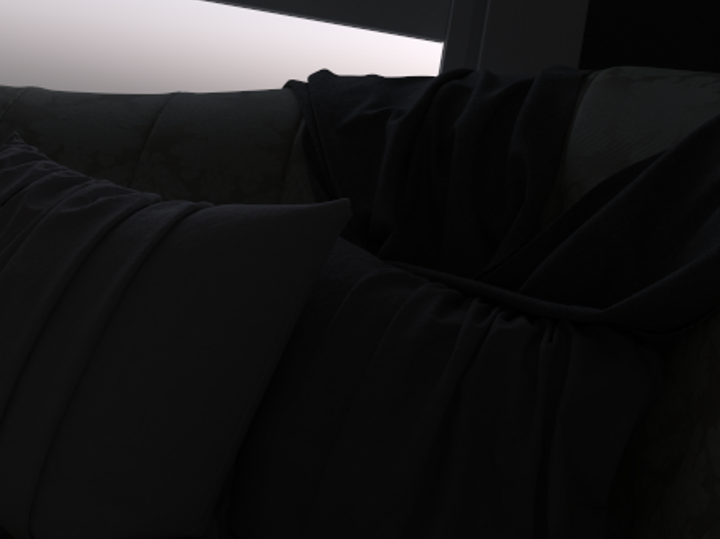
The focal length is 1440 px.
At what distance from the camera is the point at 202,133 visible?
81.3 inches

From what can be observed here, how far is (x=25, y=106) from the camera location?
6.95 ft

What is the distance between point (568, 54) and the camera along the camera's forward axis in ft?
8.39

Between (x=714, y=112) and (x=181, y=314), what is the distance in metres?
0.70

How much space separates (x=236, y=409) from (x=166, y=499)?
0.41ft

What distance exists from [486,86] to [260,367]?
58 cm

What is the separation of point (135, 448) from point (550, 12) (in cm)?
129

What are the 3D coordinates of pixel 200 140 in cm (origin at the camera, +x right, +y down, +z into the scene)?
(-22, -18, 206)

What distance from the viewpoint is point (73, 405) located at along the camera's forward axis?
1.61 meters

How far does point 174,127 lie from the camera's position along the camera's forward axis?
81.9 inches

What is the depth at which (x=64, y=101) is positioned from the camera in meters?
2.14

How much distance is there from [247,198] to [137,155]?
17cm

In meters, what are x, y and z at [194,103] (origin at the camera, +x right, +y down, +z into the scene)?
(-0.24, -0.24, 2.13)

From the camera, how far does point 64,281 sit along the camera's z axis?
167 cm

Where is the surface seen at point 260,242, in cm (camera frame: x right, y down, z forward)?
(-11, -3, 167)

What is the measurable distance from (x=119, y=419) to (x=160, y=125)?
0.60 metres

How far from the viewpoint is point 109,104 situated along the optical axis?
2139 millimetres

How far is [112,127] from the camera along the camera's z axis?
2087 mm
